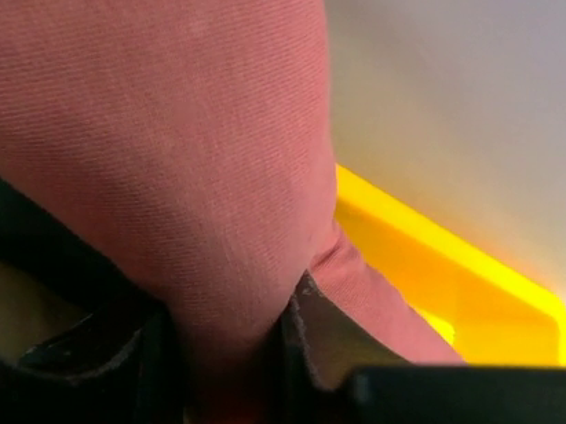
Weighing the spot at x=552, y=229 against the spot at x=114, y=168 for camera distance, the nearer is the spot at x=114, y=168.
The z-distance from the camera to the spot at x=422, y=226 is 9 inches.
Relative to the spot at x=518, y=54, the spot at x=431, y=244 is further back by 2 inches.
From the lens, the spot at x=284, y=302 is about 4 inches away.
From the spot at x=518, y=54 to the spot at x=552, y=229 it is 4 inches.
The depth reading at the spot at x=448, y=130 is 8 inches.
